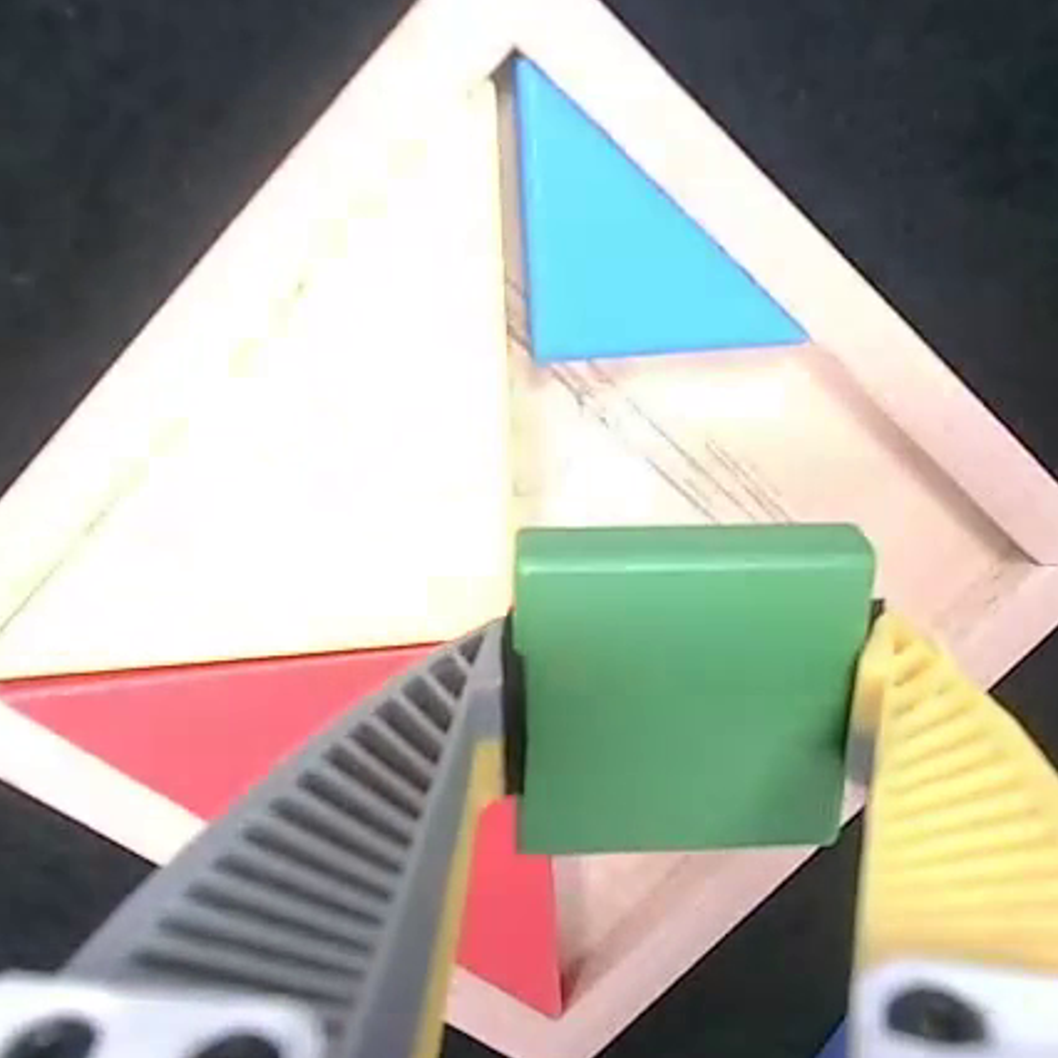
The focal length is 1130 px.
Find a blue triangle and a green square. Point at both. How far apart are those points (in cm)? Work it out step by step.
Blue triangle: at (604, 237), depth ≈ 14.2 cm
Green square: at (689, 649), depth ≈ 12.4 cm
Gap across the image ≈ 5.0 cm
Depth gap = 14.2 − 12.4 = 1.8 cm
Straight-line distance = √(gap across the image² + depth gap²) = √(5.0² + 1.8²) = 5.3 cm
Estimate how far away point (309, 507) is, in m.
0.147
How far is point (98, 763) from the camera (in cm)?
15.5
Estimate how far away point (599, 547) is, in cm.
12.2
